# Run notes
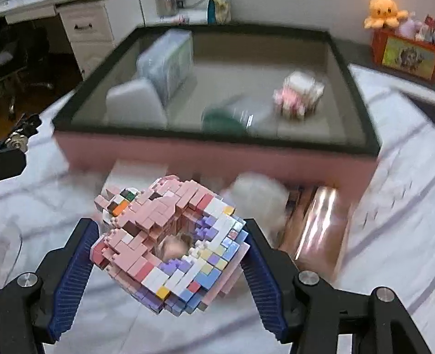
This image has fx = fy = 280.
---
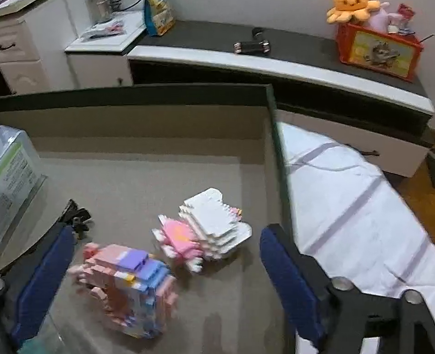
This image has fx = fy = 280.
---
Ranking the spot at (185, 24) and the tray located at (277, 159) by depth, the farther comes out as the spot at (185, 24).
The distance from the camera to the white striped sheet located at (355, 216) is 20cm.
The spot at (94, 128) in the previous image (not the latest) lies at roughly 21cm from the camera.
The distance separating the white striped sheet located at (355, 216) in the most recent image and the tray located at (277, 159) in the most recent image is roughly 8cm.
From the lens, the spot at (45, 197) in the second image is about 20cm away.
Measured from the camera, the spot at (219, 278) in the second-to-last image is 9cm away.
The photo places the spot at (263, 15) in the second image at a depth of 105cm.
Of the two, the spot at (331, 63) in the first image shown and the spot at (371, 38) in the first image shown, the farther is the spot at (371, 38) in the first image shown.
